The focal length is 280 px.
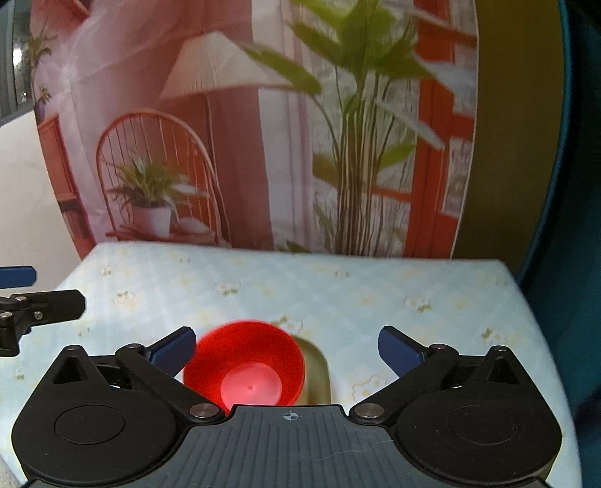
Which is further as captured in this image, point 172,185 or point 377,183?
point 172,185

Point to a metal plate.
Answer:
[320,375]

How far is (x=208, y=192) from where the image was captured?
60.9 centimetres

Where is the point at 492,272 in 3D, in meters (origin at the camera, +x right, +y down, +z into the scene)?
(0.404, 0.020, 0.449)

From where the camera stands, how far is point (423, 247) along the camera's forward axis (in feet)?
1.745

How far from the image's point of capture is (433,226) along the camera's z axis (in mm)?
504

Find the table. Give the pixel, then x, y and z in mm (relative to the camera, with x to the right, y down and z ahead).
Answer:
[337,292], at (80, 50, 449)

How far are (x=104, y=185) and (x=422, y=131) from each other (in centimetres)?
82.0

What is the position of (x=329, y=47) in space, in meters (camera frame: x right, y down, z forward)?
(0.071, -0.367, 0.371)

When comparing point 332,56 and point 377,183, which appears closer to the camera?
point 332,56

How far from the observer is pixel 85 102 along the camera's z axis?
52.4 centimetres

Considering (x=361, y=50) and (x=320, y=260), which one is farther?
(x=320, y=260)

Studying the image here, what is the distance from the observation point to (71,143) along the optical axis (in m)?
0.612

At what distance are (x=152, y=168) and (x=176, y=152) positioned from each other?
0.091 metres

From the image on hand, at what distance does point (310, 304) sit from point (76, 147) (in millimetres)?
819

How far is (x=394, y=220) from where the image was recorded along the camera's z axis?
1.705 ft

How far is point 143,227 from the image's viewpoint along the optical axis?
721mm

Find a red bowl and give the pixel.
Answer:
(245, 369)

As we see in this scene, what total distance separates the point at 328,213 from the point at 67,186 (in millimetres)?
867

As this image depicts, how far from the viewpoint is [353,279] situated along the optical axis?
475 millimetres
